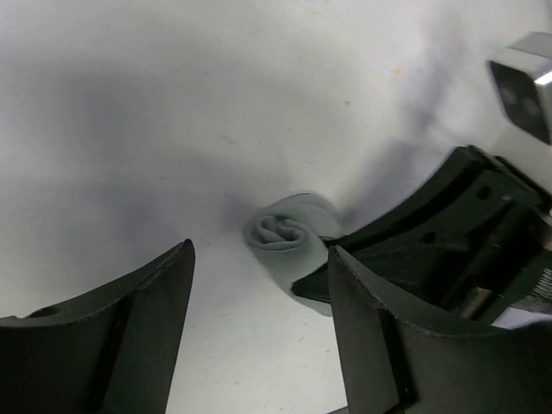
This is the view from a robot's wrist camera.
Input: Report the point-to-point distance between the spot at pixel (76, 67) and the spot at pixel (179, 132). Measure in inches.
Output: 1.7 in
Input: How far back from the lens is the spot at pixel (185, 222) in inches?
Output: 6.6 in
Input: I want to know how far the spot at pixel (30, 262) is from the camera. Measure in inches.
Output: 5.3 in
Input: Camera-to-spot at pixel (76, 67) range in inches?
Output: 4.6 in
Input: What's the as-the-crow-flies distance from the spot at pixel (109, 317) to the spot at pixel (340, 181) in inches?
Output: 6.8 in
Input: Give the depth of the spot at pixel (109, 317) relative to the camera. Measure in inches.
Output: 2.8 in
Input: Which is the more faraway one, the spot at pixel (340, 181) or the spot at pixel (179, 132)?
Output: the spot at pixel (340, 181)
